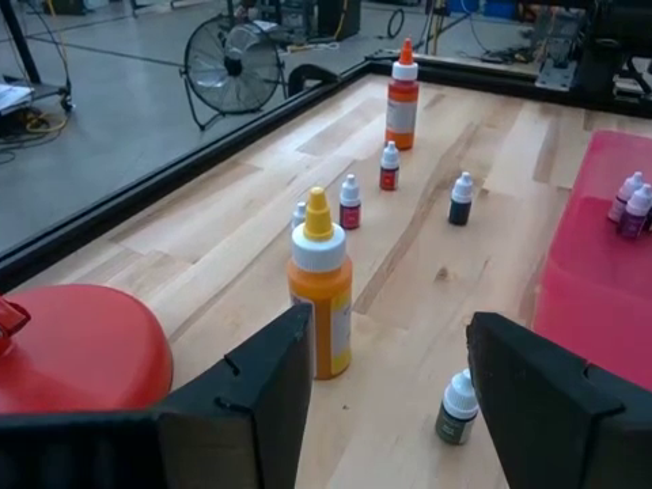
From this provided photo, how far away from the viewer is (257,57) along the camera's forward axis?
166.6 cm

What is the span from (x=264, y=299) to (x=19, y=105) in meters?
2.23

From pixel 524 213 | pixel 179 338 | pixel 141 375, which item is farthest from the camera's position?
pixel 524 213

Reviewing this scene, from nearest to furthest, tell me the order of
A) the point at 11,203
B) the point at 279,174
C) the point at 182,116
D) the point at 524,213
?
the point at 524,213, the point at 279,174, the point at 11,203, the point at 182,116

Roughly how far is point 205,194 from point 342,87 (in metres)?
0.36

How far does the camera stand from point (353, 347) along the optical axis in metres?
0.29

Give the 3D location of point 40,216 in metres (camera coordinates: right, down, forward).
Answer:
(-0.955, -0.093, 1.529)

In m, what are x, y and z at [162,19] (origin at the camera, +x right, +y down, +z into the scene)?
(-1.050, -1.448, 2.900)

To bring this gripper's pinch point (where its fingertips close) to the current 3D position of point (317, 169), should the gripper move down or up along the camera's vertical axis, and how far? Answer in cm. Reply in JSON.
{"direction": "up", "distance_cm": 10.4}

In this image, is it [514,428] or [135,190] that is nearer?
[514,428]

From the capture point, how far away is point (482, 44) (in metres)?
2.58

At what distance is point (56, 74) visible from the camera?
2480 mm

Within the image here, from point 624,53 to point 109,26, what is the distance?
3153mm

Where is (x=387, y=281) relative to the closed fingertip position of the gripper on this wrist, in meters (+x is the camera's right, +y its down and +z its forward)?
(0.031, 0.009, 0.233)

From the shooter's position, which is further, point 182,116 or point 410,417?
point 182,116

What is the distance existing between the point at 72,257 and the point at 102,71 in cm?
275.3

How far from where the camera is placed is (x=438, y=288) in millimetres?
335

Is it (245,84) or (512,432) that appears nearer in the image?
(512,432)

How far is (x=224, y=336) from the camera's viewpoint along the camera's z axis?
0.995 feet

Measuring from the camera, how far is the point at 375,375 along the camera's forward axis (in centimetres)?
27.3

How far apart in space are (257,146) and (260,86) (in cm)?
125.2

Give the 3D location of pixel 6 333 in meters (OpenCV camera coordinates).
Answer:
(-0.175, 0.049, 0.250)

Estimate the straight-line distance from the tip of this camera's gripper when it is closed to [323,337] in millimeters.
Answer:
146

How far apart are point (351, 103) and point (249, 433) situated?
641mm

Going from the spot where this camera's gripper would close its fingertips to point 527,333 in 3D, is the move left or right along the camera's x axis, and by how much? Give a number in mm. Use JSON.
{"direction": "right", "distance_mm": 23}

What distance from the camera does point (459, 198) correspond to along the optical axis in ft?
1.27

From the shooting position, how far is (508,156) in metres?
0.52
